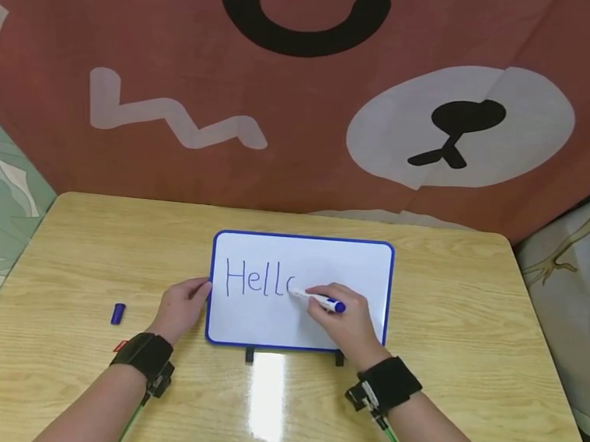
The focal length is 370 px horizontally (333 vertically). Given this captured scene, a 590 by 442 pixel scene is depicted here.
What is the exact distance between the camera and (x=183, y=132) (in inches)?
23.11

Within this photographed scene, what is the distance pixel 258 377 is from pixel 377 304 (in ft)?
7.031

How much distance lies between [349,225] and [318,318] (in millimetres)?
351

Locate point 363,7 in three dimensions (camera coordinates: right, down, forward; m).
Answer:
(0.076, -0.260, 0.392)

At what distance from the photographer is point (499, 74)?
465mm

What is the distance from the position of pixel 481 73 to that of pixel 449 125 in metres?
0.104

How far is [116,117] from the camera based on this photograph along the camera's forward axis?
580mm

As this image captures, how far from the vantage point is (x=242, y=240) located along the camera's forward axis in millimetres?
604

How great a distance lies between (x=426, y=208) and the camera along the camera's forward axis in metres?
0.771

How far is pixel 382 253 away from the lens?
61.2cm

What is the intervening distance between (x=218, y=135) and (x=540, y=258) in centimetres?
70.3

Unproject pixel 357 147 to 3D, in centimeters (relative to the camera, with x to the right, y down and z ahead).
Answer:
(10.3, -13.6, 60.6)

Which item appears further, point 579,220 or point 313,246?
point 579,220

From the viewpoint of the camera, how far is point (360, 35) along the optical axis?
423 millimetres

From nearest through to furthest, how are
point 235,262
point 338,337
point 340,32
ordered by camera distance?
point 340,32 → point 338,337 → point 235,262

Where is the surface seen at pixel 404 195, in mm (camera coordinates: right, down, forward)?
(216, -57, 727)

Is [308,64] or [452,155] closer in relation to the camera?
[308,64]

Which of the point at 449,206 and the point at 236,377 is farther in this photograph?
the point at 449,206

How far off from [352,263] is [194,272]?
31.5 cm

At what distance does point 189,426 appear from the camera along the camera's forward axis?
1.868ft

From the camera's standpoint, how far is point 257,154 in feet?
2.029

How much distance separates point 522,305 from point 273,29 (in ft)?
2.363

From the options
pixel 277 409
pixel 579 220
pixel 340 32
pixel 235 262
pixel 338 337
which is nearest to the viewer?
pixel 340 32
